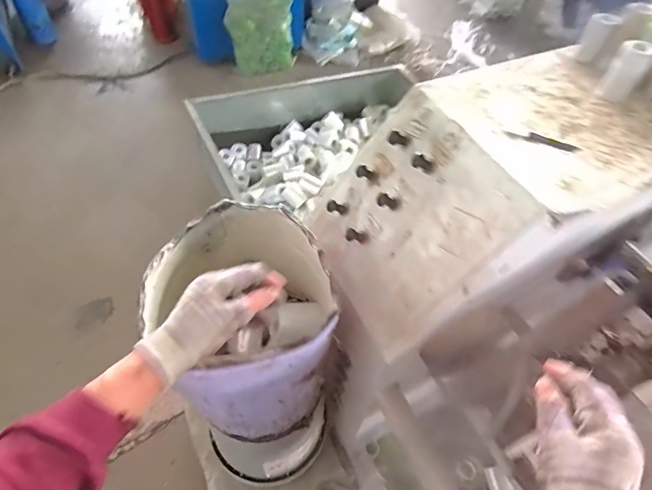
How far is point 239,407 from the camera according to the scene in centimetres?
64.1

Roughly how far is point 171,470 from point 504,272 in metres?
1.12

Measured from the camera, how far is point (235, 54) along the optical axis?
2287mm

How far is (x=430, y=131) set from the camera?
64.1 cm

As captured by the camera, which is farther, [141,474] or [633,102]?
[141,474]

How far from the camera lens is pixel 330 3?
2370mm

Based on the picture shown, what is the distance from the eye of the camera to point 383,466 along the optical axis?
4.003ft

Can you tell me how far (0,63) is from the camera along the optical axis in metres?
2.07

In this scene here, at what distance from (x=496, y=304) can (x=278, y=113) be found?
1402 millimetres

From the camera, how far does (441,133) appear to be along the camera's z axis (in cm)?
63.1

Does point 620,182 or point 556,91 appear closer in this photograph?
point 620,182

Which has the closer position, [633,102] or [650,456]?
[633,102]

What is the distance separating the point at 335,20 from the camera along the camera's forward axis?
95.03 inches

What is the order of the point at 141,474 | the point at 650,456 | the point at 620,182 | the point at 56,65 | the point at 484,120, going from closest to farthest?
the point at 620,182 < the point at 484,120 < the point at 141,474 < the point at 650,456 < the point at 56,65

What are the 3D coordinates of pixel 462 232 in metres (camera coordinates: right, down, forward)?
(0.194, -0.018, 0.591)

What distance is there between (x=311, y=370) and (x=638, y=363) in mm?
524

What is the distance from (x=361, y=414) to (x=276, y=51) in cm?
201.7

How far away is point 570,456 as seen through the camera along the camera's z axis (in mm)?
312

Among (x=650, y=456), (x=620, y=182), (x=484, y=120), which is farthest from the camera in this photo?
(x=650, y=456)

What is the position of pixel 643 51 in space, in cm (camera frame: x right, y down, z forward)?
(47.4, -28.9, 61.8)

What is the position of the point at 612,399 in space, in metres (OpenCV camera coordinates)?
(0.241, 0.130, 0.349)

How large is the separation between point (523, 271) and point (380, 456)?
89.4cm

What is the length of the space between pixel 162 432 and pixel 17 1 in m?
2.34
